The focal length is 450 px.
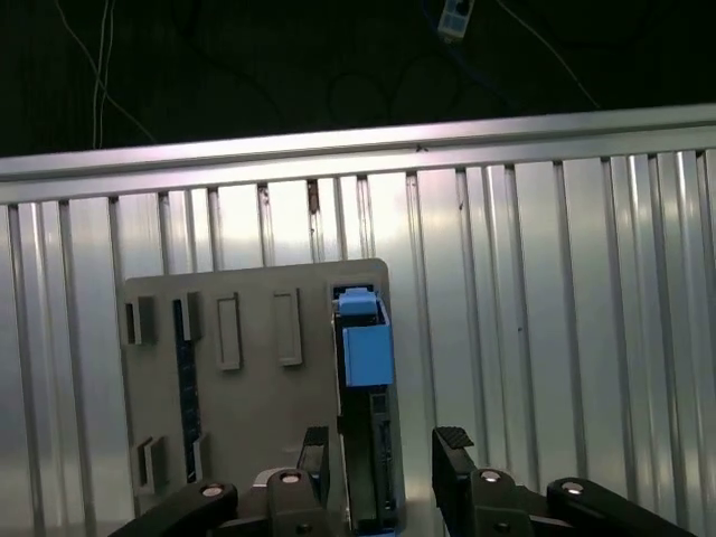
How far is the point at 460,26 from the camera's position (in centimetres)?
118.6

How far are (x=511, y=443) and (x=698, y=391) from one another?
0.160m

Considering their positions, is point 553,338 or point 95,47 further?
point 95,47

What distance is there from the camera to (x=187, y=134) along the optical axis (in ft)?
3.899

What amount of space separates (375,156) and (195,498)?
0.997 feet

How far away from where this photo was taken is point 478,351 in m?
0.358

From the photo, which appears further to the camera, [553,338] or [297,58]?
[297,58]

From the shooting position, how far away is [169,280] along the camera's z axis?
0.345 m

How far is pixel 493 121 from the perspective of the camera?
358 mm

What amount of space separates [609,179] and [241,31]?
1127 millimetres

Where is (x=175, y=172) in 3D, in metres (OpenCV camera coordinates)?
(-0.144, -0.081, 0.354)

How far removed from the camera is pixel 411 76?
3.886 ft

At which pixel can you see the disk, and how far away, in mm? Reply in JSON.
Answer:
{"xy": [364, 358], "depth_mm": 195}

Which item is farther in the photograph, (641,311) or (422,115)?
(422,115)

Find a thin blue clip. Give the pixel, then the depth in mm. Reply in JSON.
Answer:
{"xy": [180, 370], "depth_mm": 322}

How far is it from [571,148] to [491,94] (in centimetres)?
93.4

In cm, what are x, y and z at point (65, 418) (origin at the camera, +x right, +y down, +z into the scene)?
(-23.2, 11.7, 35.2)

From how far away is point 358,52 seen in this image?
3.878ft

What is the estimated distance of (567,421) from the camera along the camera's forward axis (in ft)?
1.173
